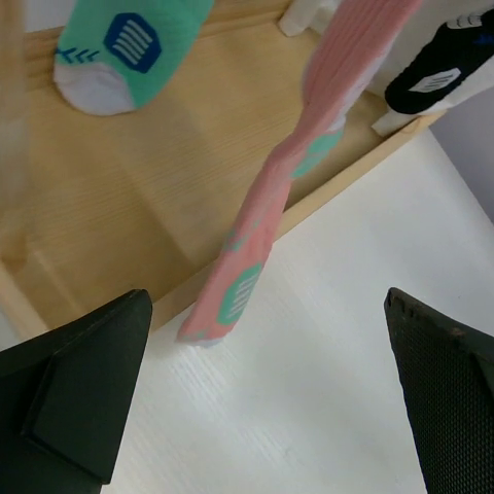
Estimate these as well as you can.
Along where the gripper points, the separation between its tips and the mint sock at pixel x=121, y=48 is 10.2 inches.
Right now, the pink sock at pixel x=251, y=239 is 3.3 inches from the gripper tips.
To reach the mint sock at pixel x=121, y=48, the hand has to go left.
